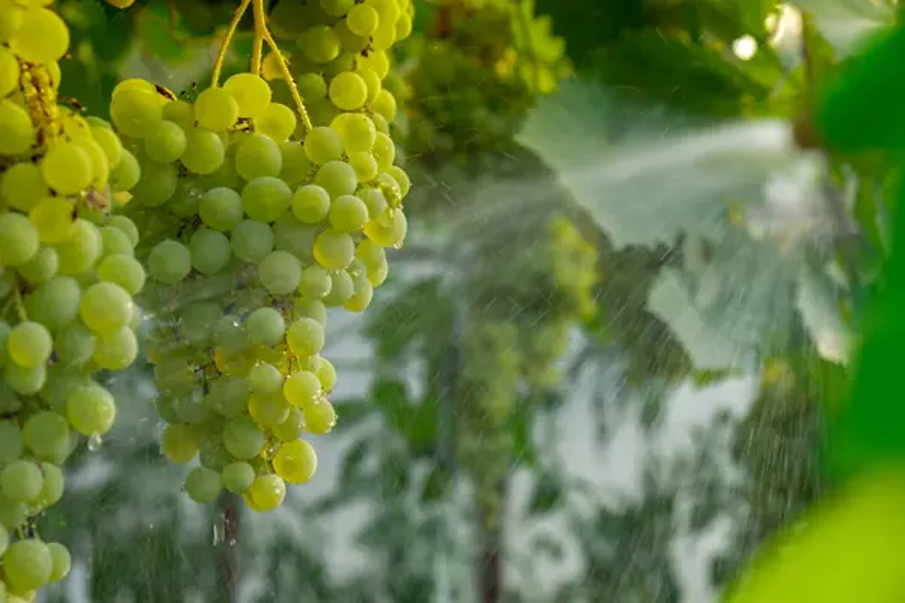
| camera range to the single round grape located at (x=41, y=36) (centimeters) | 43.9 |
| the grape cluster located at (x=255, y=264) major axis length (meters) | 0.157 |
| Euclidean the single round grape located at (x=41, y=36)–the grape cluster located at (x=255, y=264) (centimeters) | 11.1 |
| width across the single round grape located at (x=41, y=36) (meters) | 0.017 |
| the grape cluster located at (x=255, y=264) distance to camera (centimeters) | 51.3 |
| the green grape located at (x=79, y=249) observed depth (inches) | 17.5 |
